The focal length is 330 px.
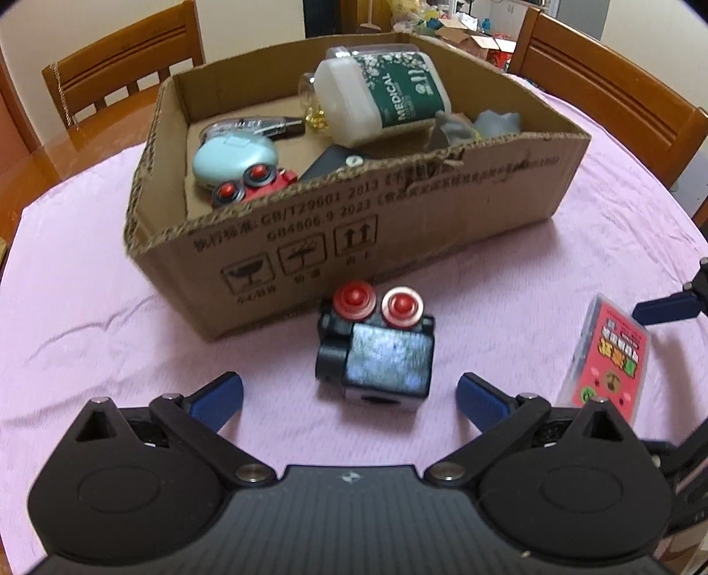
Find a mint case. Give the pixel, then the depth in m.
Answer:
[234, 156], 0.182 m

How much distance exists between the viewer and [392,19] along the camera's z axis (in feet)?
8.615

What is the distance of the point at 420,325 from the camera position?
0.460 ft

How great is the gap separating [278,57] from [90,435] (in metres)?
0.330

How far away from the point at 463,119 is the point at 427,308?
18.8 cm

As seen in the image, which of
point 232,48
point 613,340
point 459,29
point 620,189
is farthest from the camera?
point 459,29

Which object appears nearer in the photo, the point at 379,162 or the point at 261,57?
the point at 379,162

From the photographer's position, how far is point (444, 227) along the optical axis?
0.530ft

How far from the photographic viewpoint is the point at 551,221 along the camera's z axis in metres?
0.210

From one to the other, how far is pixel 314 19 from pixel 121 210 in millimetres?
4016

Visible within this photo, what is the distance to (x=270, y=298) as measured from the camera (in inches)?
5.93

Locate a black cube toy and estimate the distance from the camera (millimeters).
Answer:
(375, 358), 130 millimeters

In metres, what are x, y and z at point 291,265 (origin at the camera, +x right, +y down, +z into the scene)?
(-0.025, -0.014, 0.138)

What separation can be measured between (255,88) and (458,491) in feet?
1.137

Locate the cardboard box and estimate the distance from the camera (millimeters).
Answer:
(398,221), 143 millimeters

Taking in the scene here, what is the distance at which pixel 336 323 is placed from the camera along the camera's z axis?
0.140 meters

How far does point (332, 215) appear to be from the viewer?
124mm

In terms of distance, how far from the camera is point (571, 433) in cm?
6.5

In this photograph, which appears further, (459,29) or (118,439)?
(459,29)

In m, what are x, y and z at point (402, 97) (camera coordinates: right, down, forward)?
(0.035, -0.134, 0.190)

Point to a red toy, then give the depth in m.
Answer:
[252,185], 0.163 m
